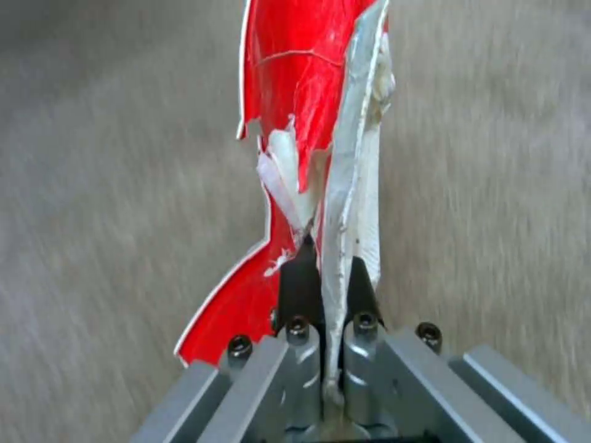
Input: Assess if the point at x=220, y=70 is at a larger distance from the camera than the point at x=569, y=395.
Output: Yes
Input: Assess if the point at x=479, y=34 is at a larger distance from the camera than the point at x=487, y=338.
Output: Yes
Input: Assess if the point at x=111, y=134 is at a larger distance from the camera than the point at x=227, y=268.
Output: Yes
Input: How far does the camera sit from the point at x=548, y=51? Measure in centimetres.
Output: Roughly 26 cm
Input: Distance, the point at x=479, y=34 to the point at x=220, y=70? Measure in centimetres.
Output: Roughly 23 cm
